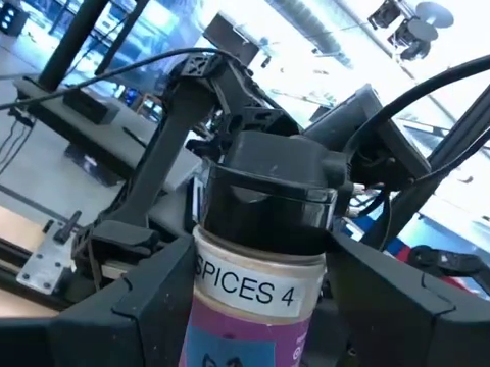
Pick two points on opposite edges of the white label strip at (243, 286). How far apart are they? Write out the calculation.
Physical size ≈ 3.3 cm
Opposite edges: (196, 274), (303, 301)
Size in the image = √((303 − 196)² + (301 − 274)²) = 110 px
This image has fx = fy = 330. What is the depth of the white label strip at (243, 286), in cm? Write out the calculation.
Depth = focal length × physical size ÷ size in the image = 330 × 3.3 ÷ 110 = 9.9 cm
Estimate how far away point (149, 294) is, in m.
0.07
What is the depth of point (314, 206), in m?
0.10
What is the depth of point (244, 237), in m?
0.10
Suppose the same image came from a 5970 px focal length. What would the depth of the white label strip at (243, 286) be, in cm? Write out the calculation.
Depth = focal length × physical size ÷ size in the image = 5970 × 3.3 ÷ 110 = 179.1 cm
